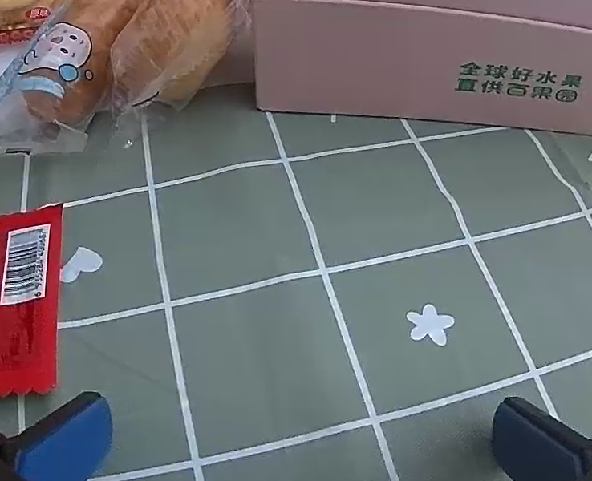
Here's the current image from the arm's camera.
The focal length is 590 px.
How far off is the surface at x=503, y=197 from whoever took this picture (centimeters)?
20.0 centimeters.
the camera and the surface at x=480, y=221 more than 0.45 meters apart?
No.
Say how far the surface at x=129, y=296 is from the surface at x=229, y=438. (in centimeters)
5.5 centimeters.
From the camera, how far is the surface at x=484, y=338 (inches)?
6.6 inches.
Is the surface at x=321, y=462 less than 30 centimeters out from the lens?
Yes.
